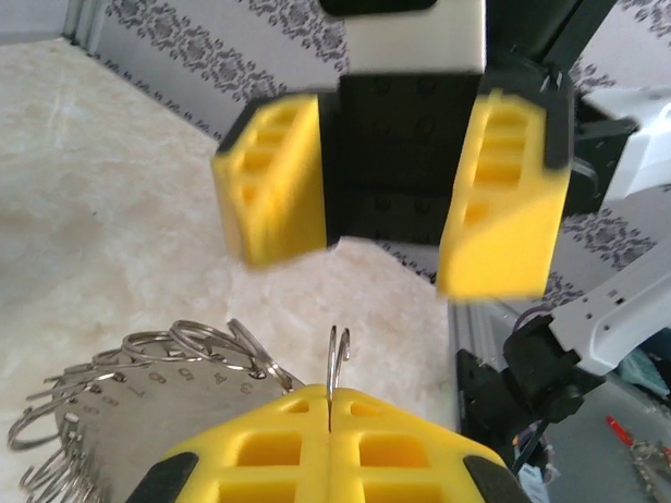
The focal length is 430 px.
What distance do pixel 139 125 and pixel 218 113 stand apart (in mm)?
180

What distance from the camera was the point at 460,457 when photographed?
0.210ft

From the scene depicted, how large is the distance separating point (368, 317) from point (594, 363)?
0.245 meters

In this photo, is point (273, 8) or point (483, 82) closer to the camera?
point (483, 82)

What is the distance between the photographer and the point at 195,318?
392mm

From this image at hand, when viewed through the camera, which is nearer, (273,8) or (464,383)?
(464,383)

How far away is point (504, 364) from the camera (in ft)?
2.106

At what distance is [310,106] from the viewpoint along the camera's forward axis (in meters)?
0.141

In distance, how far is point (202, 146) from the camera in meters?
0.619

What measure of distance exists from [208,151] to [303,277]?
24.4 centimetres

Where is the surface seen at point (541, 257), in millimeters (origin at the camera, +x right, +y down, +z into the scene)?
(50, 1, 105)

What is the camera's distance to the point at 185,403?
124 mm

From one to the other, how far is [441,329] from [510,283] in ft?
1.753

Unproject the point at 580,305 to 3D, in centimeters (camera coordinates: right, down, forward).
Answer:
(24.7, 5.5, 43.5)

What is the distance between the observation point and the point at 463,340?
2.055 feet

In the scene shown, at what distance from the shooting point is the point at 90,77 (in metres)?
0.587

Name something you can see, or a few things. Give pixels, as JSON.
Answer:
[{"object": "flat metal tag", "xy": [149, 424]}, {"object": "keyring", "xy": [193, 342]}]

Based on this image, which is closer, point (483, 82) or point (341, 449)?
point (341, 449)
